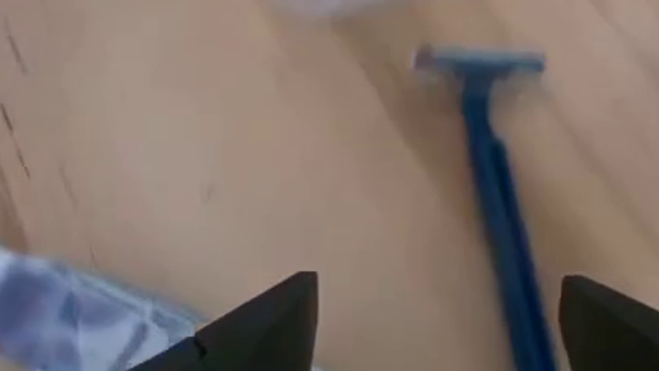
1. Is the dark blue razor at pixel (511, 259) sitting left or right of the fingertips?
right
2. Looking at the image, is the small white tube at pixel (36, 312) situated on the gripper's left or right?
left
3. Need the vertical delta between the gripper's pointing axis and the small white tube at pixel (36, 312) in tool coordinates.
down: 0.6 inches
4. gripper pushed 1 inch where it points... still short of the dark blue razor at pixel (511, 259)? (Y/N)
Y
